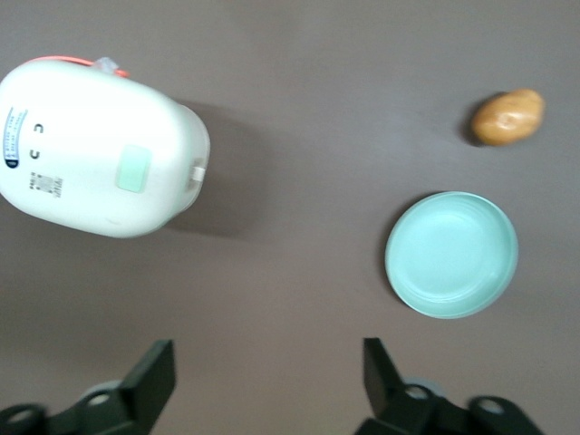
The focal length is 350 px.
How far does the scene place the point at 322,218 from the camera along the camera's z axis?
53.8 cm

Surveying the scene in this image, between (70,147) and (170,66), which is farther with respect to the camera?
(170,66)

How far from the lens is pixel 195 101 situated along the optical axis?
50.3 cm

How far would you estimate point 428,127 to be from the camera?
1.693ft

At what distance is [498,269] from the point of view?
54.3 cm

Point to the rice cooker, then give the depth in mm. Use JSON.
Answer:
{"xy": [95, 149], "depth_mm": 330}

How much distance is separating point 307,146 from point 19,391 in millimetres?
624

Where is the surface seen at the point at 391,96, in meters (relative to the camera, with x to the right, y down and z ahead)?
(0.143, -0.178, 0.507)

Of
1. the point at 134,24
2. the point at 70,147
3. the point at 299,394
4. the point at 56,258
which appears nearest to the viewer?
the point at 70,147

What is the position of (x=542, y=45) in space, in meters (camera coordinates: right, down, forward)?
(0.358, -0.249, 0.498)

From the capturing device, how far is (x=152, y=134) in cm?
33.6

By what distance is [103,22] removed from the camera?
1.580 ft

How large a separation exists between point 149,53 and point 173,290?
1.164 feet

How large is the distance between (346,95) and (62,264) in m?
0.506

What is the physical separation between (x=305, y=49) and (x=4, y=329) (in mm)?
645

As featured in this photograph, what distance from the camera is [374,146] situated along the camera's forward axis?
0.520m

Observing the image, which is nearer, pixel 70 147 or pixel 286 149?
pixel 70 147

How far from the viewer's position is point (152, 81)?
1.631 feet
